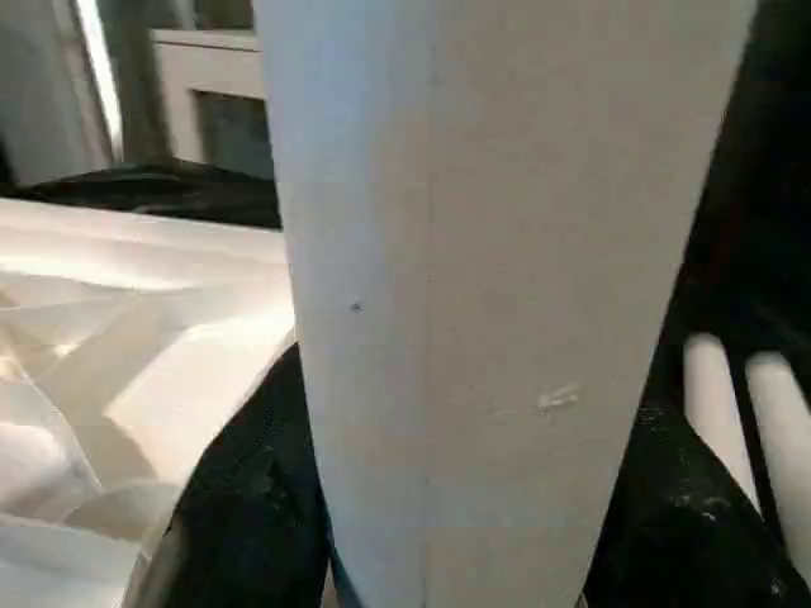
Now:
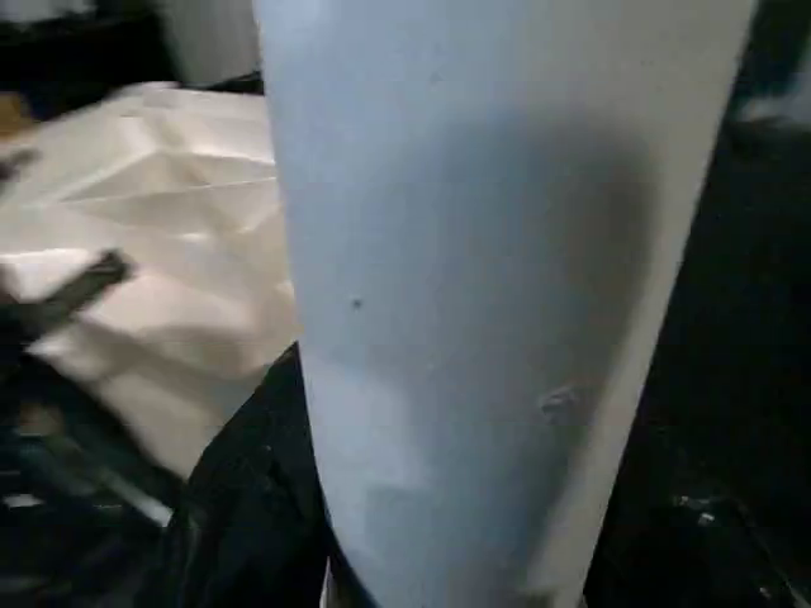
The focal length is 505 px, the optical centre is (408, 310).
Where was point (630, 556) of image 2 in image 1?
on the gripper
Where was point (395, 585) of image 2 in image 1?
out of view
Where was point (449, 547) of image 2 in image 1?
out of view
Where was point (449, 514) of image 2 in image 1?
out of view
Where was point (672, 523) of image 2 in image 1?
on the gripper
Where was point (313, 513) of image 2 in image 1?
on the gripper
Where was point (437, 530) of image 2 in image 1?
out of view
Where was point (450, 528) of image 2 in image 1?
out of view
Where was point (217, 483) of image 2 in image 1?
on the gripper
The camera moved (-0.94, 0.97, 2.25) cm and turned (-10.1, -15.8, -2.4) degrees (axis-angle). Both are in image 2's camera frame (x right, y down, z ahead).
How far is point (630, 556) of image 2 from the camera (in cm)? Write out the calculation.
In image 1: it moves with the camera, so can't triangulate
Depth by eye: about 7.1 cm
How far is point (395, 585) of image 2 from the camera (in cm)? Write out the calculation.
In image 1: out of view, so can't triangulate
Depth by eye: about 7.0 cm
